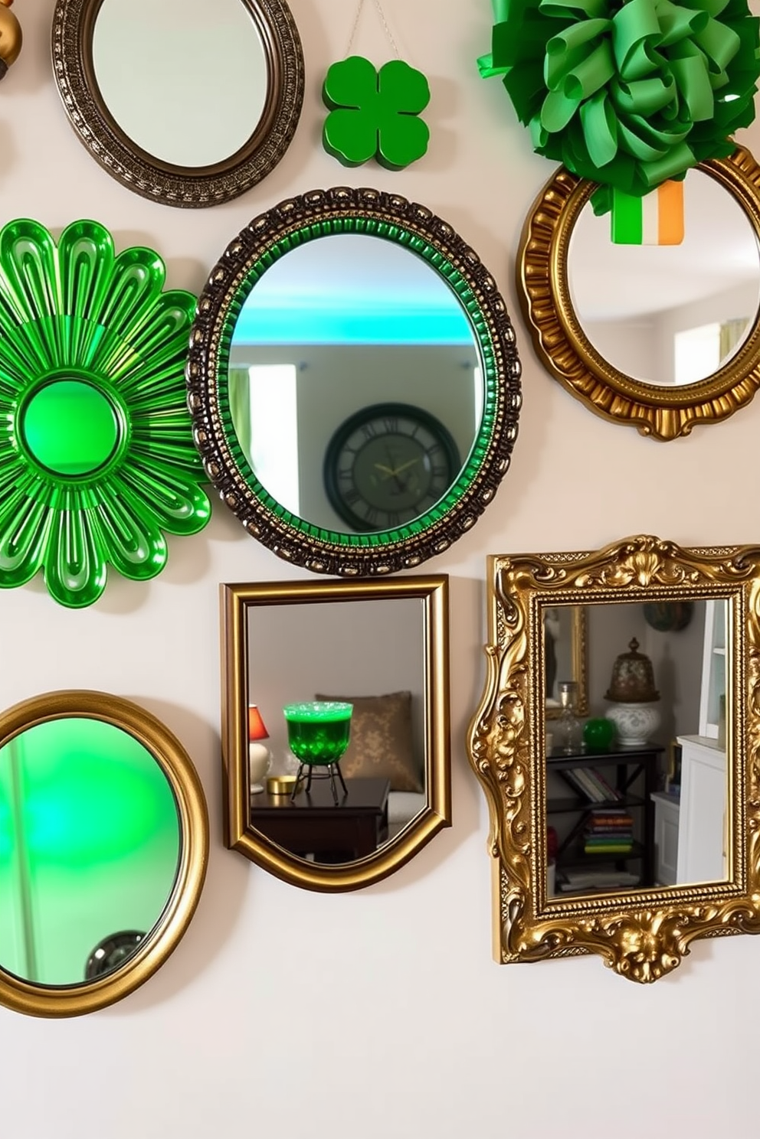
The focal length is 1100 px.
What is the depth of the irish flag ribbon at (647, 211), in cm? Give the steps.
Edges: (610, 213), (684, 213)
Real size: about 8.8 cm
Apparent size = 684 - 610 = 74 px
Depth = focal length * real size / apparent size = 1100 * 8.8 / 74 = 130.8 cm
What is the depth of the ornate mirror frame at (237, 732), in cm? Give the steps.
Edges: (335, 580), (335, 892)
Real size: about 34.8 cm
Apparent size = 892 - 580 = 312 px
Depth = focal length * real size / apparent size = 1100 * 34.8 / 312 = 122.7 cm
